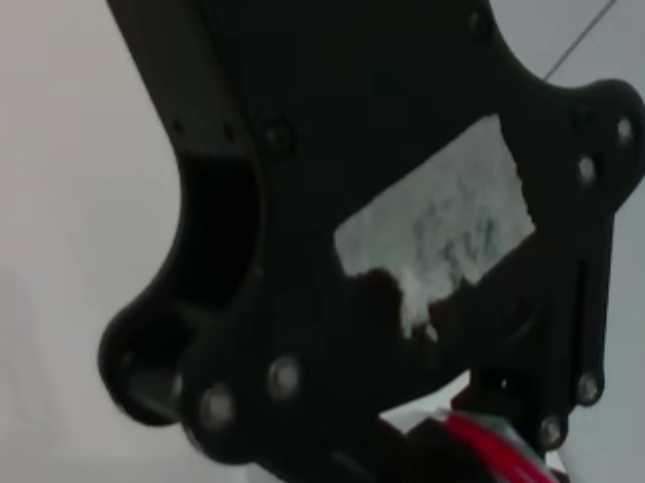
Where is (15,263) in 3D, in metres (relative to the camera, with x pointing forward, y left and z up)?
(0.340, 0.082, -0.006)

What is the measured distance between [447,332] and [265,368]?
24 mm

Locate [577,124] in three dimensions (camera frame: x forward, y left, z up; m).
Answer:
(0.149, -0.031, 0.015)

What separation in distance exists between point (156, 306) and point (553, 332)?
1.93 inches

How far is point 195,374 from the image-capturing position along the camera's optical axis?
126mm

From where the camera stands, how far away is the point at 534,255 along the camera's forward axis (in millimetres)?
148

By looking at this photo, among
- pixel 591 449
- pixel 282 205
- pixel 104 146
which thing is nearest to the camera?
pixel 282 205

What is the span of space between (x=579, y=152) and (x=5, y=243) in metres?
0.225

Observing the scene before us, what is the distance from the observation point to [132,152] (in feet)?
1.267

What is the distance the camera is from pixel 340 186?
13.2 cm

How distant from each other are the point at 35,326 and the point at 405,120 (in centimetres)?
21.6

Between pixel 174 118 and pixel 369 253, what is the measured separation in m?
0.026

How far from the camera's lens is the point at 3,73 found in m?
0.378

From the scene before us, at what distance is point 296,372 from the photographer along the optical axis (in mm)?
132

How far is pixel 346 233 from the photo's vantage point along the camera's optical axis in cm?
13.4

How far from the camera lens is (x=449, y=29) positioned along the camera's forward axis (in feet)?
0.450

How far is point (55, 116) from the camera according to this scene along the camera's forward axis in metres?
0.379

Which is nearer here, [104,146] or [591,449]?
[104,146]

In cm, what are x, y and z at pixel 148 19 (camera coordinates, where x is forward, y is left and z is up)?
(13.2, 1.8, 2.3)

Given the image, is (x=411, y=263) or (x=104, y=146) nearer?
(x=411, y=263)

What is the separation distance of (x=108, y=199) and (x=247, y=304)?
24.9 centimetres

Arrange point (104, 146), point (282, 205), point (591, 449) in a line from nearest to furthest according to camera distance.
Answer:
point (282, 205) → point (104, 146) → point (591, 449)

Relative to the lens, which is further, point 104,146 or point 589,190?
point 104,146
